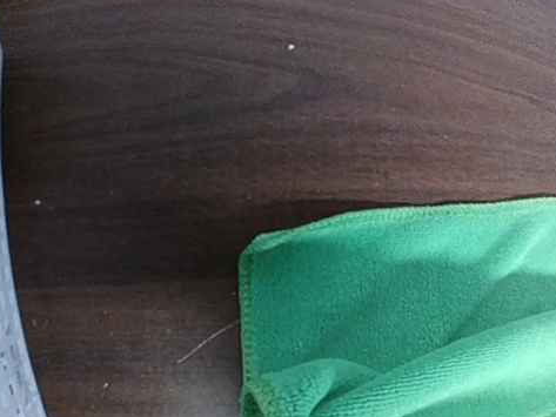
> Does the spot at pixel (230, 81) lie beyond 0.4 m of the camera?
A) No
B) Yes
A
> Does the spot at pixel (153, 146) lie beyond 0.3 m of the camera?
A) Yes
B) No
B
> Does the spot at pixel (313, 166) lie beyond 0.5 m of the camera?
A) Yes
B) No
B
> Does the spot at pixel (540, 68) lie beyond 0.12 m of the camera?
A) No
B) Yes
B
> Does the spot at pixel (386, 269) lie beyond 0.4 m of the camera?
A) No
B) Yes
A
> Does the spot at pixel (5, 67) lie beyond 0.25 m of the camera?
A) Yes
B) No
B
